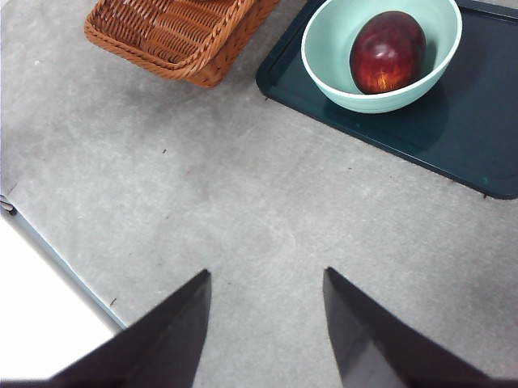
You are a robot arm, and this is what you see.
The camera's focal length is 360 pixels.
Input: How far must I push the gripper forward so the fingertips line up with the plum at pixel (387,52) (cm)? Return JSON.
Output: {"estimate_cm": 19.8}
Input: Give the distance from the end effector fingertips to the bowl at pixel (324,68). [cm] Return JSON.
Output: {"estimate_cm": 25.1}
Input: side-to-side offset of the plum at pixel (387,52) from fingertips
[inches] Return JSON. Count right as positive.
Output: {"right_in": 3.7}
